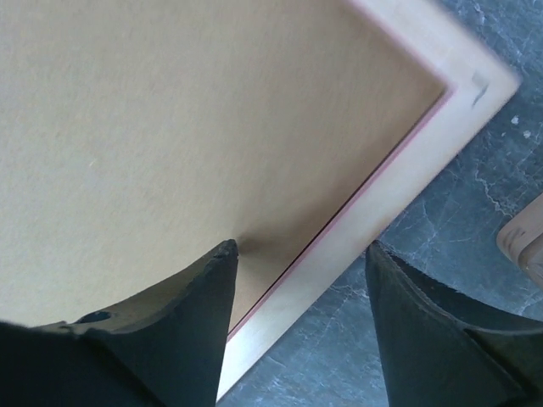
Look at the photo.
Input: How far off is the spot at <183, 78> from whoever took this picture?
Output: approx. 149mm
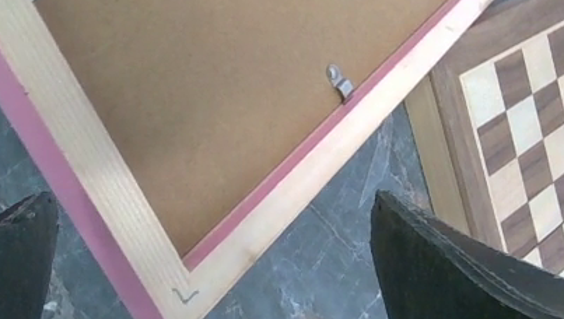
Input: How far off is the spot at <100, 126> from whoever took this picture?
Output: approx. 168mm
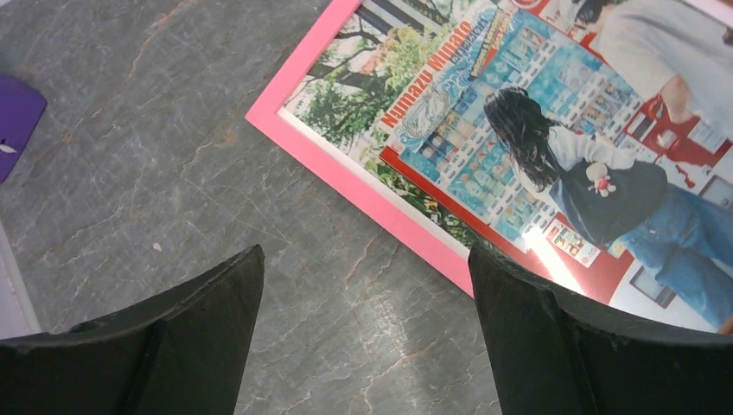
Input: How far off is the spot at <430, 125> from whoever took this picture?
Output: approx. 325mm
